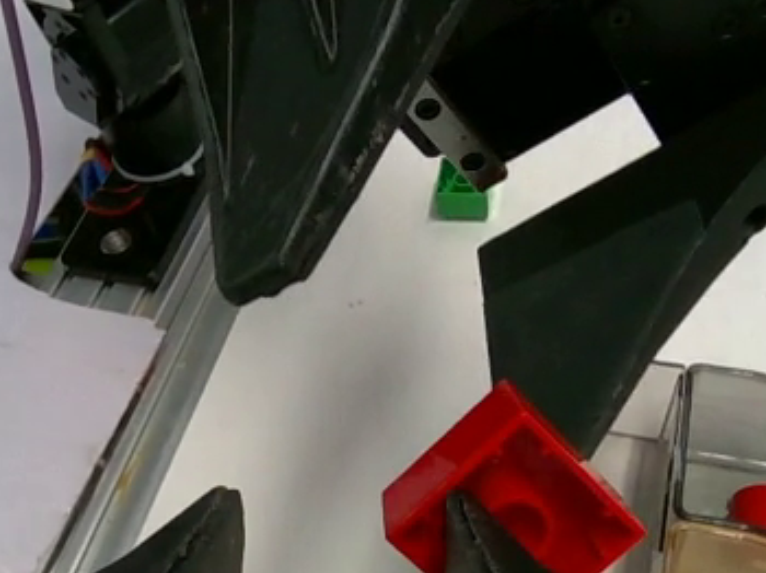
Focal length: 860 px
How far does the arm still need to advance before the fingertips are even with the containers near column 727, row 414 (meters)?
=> About 0.171 meters, forward only.
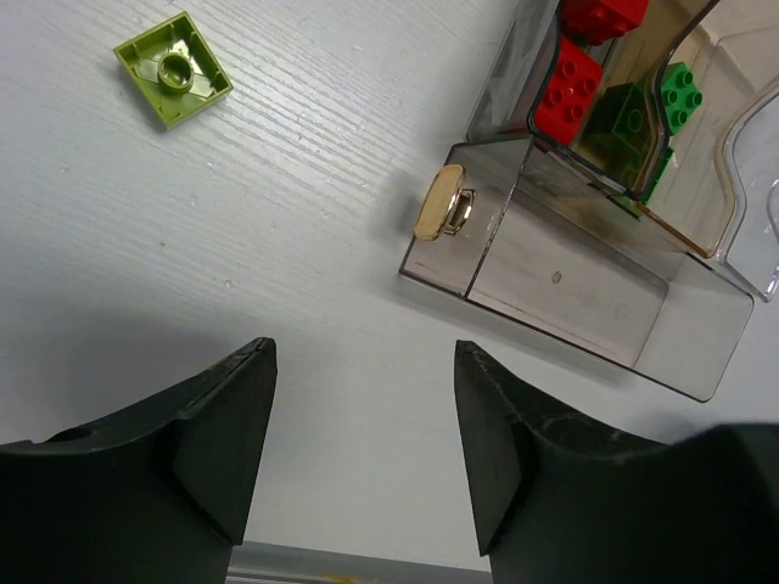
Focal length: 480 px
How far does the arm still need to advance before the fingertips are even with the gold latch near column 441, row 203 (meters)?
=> About 0.096 meters, forward only.
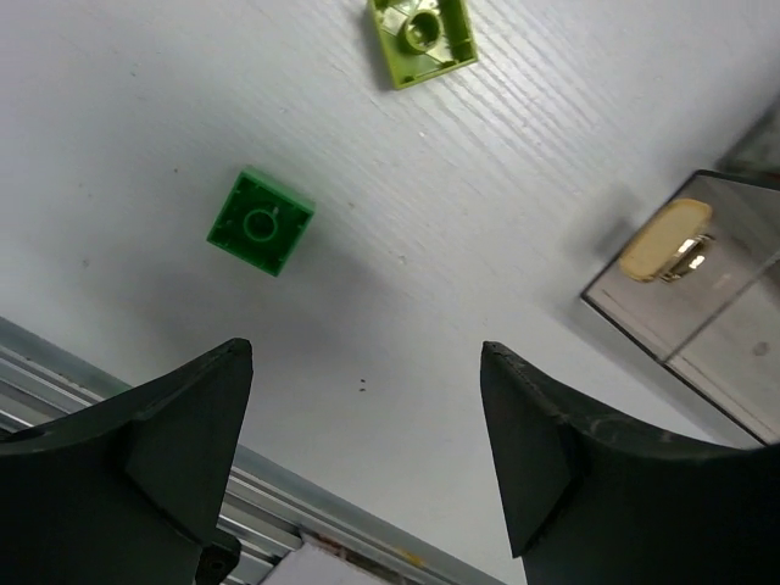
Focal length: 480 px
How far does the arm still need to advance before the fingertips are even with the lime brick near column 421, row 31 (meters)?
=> About 0.107 meters, forward only.
